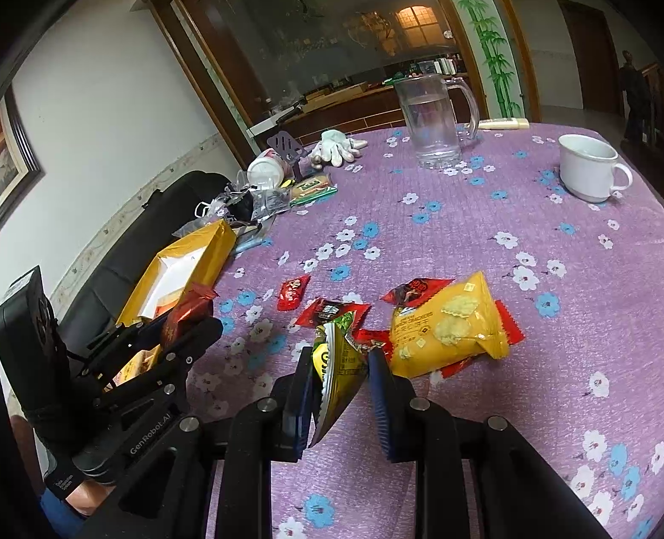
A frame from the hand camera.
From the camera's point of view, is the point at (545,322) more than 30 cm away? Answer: No.
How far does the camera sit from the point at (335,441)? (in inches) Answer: I'd estimate 5.9 in.
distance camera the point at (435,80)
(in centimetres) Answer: It's roughly 28.2 cm from the lens.
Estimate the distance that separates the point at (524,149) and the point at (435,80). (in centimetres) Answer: It's about 18.4 cm.
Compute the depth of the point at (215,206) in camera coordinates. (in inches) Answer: Looks like 49.6 in.
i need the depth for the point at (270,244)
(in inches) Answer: The camera is 14.7 in from the point at (270,244).
